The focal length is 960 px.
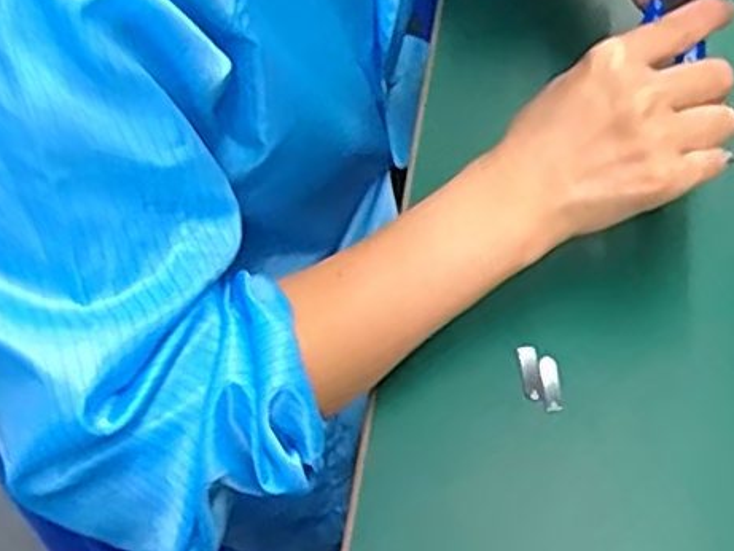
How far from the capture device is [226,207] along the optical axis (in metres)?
0.407

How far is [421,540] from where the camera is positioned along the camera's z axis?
425mm

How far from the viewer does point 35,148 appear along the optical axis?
13.67 inches

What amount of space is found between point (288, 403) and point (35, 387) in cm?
9.7

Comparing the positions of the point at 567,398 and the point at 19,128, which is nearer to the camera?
the point at 19,128

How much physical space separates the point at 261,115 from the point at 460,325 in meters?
0.137

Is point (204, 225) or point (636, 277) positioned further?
point (636, 277)

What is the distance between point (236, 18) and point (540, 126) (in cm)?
14.0

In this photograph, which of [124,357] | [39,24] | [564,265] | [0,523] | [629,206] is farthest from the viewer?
[0,523]

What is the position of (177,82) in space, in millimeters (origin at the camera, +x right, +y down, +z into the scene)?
(-75, -77, 389)

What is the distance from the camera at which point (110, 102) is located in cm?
35.4

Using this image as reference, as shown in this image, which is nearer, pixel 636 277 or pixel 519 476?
pixel 519 476

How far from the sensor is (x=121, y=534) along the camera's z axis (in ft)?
1.404

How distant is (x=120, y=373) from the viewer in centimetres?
37.3

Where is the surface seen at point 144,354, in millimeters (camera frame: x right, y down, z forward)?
(-86, 30, 382)

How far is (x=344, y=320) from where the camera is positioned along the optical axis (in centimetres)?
41.9

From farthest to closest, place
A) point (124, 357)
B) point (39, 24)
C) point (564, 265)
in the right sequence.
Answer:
point (564, 265) > point (124, 357) > point (39, 24)

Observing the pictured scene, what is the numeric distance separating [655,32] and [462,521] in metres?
0.237

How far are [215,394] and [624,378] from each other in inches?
7.79

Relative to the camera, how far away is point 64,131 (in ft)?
1.146

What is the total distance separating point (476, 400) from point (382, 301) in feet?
0.234

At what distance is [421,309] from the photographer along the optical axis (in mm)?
431

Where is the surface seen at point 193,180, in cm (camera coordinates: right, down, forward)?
(-6.9, -3.8, 39.2)
